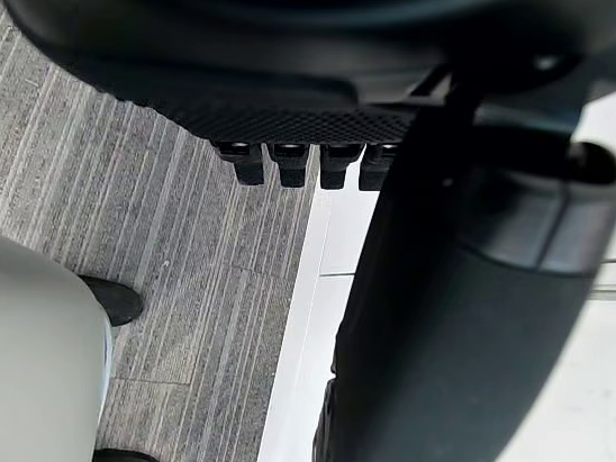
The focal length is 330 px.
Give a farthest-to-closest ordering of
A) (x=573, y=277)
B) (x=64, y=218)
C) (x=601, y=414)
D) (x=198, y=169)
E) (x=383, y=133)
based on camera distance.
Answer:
(x=198, y=169)
(x=64, y=218)
(x=601, y=414)
(x=383, y=133)
(x=573, y=277)

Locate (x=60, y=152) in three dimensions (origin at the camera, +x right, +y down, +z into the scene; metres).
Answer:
(-0.381, -0.121, 0.527)

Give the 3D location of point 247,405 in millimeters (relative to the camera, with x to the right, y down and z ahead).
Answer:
(-107, 315, 598)

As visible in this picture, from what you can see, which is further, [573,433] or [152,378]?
[152,378]

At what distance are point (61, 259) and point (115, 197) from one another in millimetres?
121

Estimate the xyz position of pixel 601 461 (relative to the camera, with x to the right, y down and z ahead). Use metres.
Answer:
(0.181, 0.142, 0.197)

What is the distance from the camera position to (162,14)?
42 mm

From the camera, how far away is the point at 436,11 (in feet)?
0.14

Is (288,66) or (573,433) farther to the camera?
(573,433)

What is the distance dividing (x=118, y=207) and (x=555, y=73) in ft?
2.00

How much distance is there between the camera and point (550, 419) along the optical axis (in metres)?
0.23

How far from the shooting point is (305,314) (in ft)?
1.94

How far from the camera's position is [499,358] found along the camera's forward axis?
0.05m

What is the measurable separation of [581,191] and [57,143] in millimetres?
656

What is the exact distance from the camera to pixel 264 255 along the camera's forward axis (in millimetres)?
647

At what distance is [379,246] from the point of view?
51mm

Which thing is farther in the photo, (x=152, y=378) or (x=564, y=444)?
(x=152, y=378)

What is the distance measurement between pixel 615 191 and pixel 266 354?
0.64 m

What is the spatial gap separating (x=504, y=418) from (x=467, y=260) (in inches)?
1.15

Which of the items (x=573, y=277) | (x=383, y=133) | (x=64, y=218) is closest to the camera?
(x=573, y=277)

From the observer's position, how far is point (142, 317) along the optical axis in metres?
0.55

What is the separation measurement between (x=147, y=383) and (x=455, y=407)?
60.4 cm

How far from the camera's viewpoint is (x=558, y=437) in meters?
0.22
